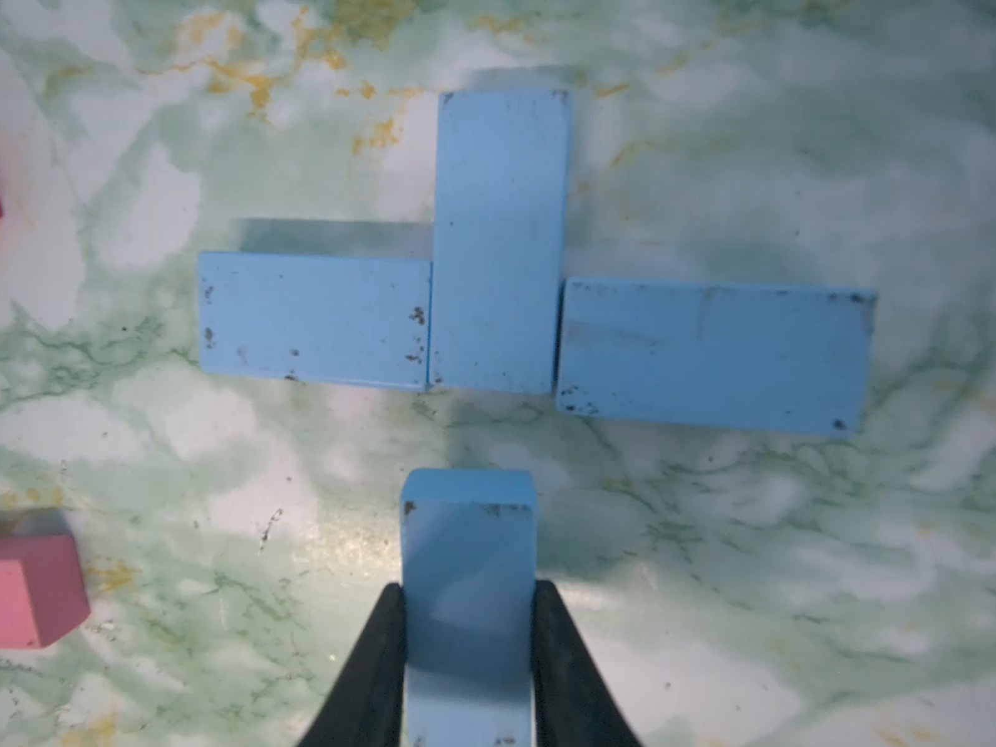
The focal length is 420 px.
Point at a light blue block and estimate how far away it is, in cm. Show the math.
Pixel: (297, 317)
Endpoints: (200, 316), (426, 325)
Apparent span = sqrt((426 - 200)^2 + (325 - 316)^2) = 226 px
Actual span ≈ 5.8 cm
Distance from the camera = focal length * actual span / apparent span = 420 * 5.8 / 226 = 10.8 cm
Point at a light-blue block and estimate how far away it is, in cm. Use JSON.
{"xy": [731, 356], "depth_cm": 8.9}
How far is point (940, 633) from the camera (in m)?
0.10
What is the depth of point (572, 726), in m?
0.06
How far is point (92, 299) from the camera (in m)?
0.13
